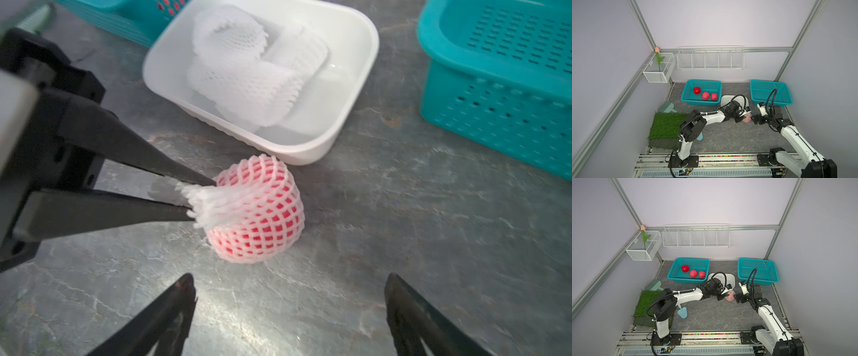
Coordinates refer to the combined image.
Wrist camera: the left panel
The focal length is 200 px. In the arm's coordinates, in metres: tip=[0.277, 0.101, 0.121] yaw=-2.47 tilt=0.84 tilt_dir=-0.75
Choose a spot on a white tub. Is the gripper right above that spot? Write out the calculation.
White tub: pixel (356, 92)
Spot straight below the gripper: (307, 269)
Error right in the image ≈ 0.053 m
Error up in the image ≈ 0.138 m
Image right, in the arm's axes = (cos(yaw), sin(yaw)) = (cos(-2.47), sin(-2.47)) = (-0.783, -0.622)
Image up, in the arm's axes = (-sin(yaw), cos(yaw)) = (0.622, -0.783)
Move = error right · image right + error up · image up = 0.053 · (-0.783, -0.622) + 0.138 · (0.622, -0.783) = (0.044, -0.141) m
New position = tip + move = (0.277, 0.101) + (0.044, -0.141) = (0.321, -0.040) m
Distance to move = √(0.044² + (-0.141)²) = 0.148 m
Lined up (within 0.02 m)? 0.148 ≥ 0.02, so no
